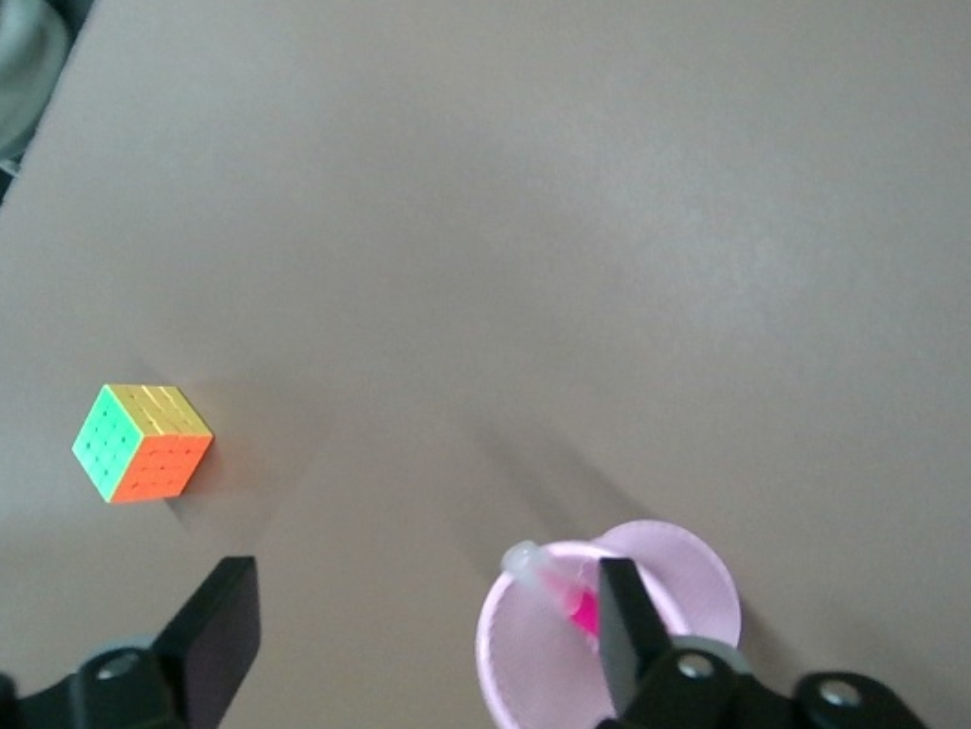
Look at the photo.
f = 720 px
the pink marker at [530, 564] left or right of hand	Right.
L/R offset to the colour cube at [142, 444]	Left by 21 cm.
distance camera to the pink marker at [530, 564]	28 cm.
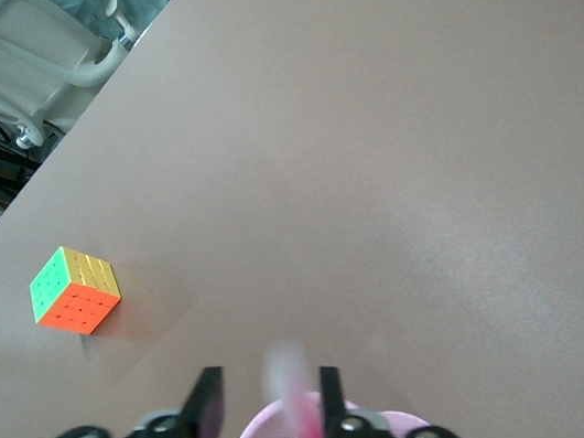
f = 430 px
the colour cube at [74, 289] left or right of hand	Left.
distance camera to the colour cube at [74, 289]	42 cm.
